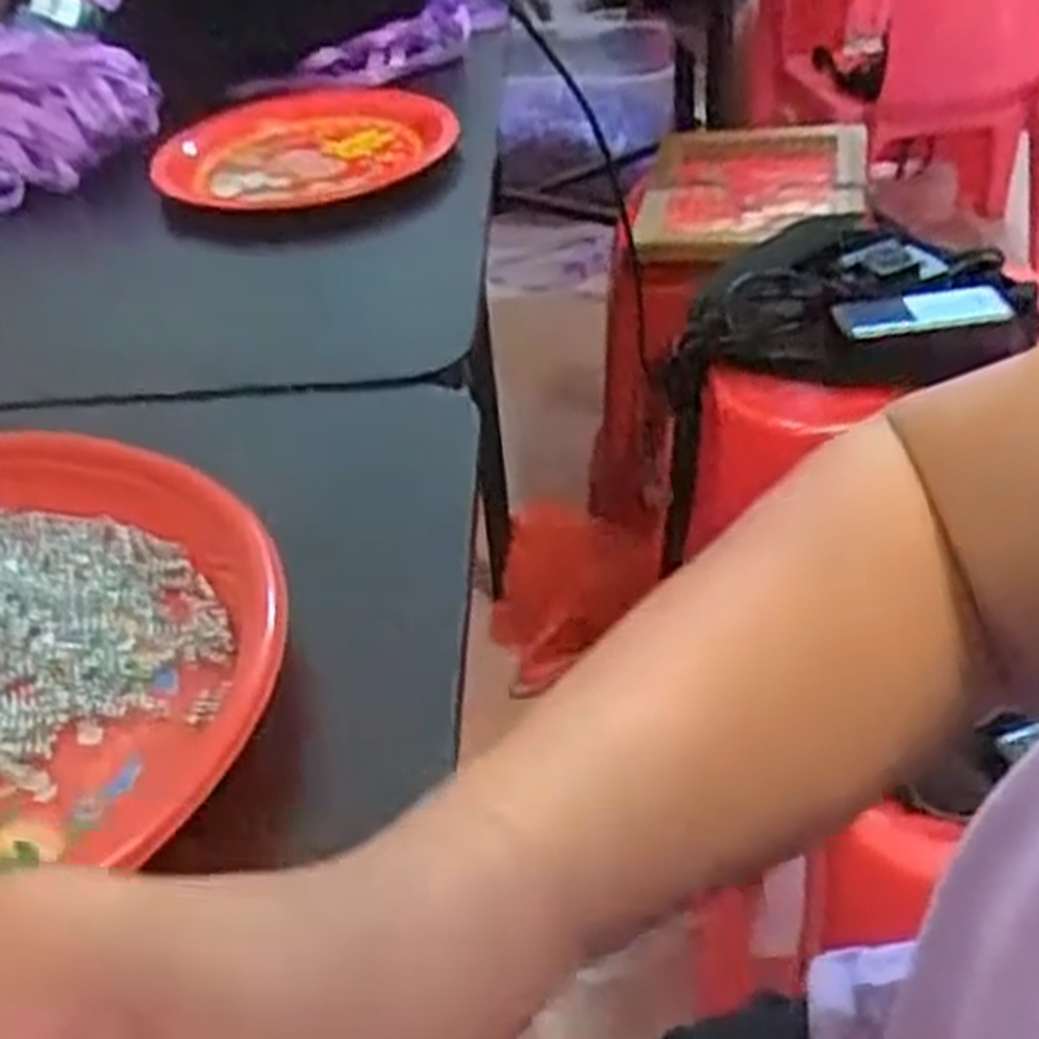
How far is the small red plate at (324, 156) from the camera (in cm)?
70.9
